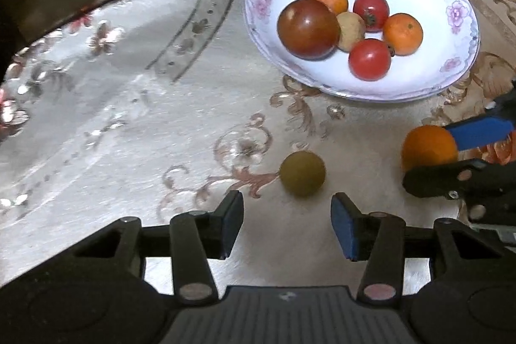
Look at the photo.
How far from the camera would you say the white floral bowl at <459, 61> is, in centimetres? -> around 18.8 centimetres
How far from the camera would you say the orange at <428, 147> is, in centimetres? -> around 14.6 centimetres
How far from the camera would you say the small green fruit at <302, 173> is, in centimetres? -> around 16.9 centimetres
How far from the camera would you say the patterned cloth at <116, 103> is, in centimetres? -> around 21.2 centimetres
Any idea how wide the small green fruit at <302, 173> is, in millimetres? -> around 26 millimetres
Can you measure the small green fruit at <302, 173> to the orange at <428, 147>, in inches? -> around 2.7 inches
